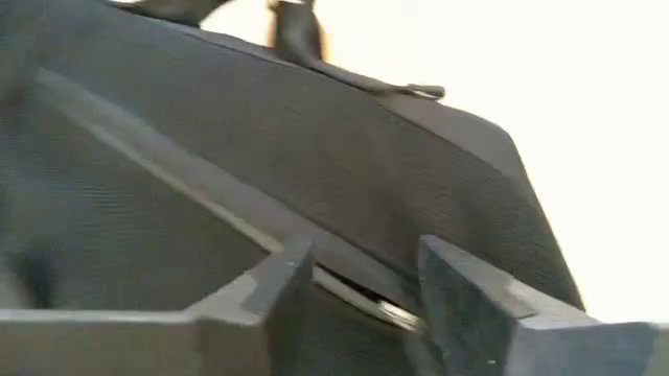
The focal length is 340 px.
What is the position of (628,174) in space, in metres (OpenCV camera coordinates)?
(0.134, -0.007, 0.153)

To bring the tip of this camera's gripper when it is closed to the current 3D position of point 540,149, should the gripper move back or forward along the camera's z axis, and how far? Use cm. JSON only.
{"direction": "forward", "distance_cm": 5.9}

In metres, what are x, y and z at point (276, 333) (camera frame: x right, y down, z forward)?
(-0.011, 0.026, 0.062)

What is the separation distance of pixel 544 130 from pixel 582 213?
44mm

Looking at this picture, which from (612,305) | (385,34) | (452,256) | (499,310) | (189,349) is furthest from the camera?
(385,34)

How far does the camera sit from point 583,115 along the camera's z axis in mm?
163

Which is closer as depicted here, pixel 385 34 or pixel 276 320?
pixel 276 320

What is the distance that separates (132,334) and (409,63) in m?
0.20

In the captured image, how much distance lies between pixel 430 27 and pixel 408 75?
0.03m

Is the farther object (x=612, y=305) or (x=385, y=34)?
(x=385, y=34)

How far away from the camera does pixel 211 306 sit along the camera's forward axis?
61 mm

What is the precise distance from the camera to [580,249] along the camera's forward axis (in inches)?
6.08

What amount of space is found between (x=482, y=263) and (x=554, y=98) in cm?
13.3

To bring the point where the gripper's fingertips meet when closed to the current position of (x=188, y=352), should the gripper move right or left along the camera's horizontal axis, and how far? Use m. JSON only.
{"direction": "left", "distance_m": 0.026}

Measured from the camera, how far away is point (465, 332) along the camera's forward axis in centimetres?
7.3

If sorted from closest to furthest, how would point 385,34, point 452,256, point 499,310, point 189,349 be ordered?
point 189,349, point 499,310, point 452,256, point 385,34

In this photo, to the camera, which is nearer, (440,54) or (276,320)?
(276,320)

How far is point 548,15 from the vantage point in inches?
6.87

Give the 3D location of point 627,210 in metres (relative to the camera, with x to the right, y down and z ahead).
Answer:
(0.131, 0.009, 0.151)

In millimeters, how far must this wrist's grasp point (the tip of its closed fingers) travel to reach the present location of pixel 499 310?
52

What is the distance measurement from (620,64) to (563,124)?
0.04 m

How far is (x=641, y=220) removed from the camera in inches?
5.83

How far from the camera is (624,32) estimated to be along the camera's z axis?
161mm

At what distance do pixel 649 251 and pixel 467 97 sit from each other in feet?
0.35

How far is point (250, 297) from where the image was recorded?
64 millimetres

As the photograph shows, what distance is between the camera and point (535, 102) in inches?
6.78

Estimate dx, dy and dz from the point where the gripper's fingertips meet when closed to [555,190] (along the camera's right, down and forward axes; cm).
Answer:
(9.5, -1.9, 5.3)
